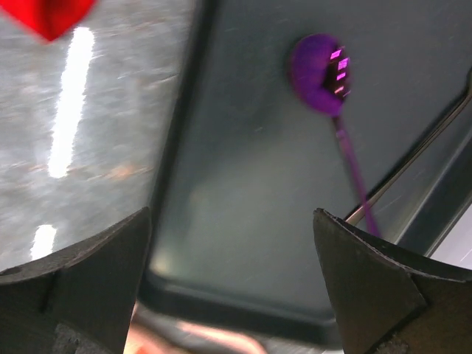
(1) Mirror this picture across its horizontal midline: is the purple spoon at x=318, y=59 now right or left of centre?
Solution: right
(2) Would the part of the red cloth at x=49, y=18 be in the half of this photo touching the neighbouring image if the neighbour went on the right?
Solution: no
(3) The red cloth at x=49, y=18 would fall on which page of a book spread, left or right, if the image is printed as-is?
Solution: left
